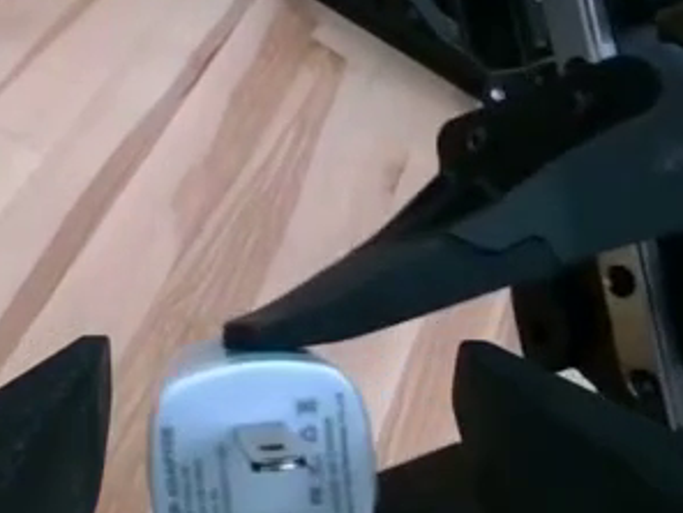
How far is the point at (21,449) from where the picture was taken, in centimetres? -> 6.7 cm
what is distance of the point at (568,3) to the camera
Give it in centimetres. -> 14.8 cm
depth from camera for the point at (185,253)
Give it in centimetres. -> 38.5 cm
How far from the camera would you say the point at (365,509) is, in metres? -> 0.096 m
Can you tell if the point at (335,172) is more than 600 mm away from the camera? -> no
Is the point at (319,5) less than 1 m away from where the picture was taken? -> yes
